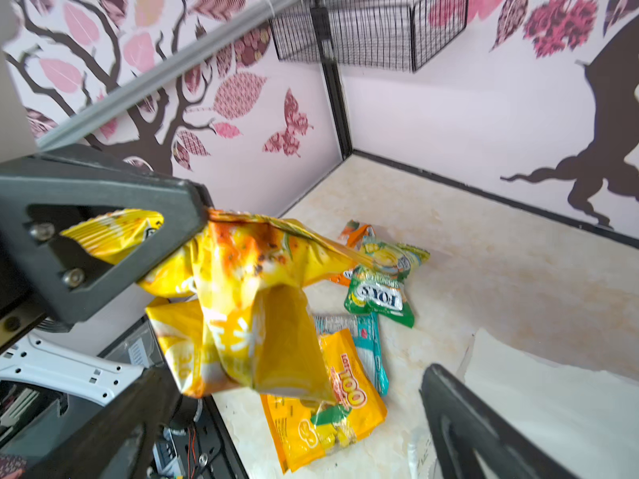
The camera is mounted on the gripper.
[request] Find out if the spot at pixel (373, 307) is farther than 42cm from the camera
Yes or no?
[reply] Yes.
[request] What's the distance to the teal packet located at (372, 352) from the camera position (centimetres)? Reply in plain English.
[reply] 48.5cm or so.
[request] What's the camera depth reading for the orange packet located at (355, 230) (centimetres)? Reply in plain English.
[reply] Its depth is about 63.2cm.
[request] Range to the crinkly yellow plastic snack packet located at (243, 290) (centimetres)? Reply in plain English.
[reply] The crinkly yellow plastic snack packet located at (243, 290) sits about 9.9cm away.
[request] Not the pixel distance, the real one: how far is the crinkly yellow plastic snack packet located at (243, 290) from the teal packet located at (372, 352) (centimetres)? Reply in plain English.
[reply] Straight line: 43.6cm.
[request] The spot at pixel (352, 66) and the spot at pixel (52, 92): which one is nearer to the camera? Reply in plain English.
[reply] Going with the spot at pixel (52, 92).
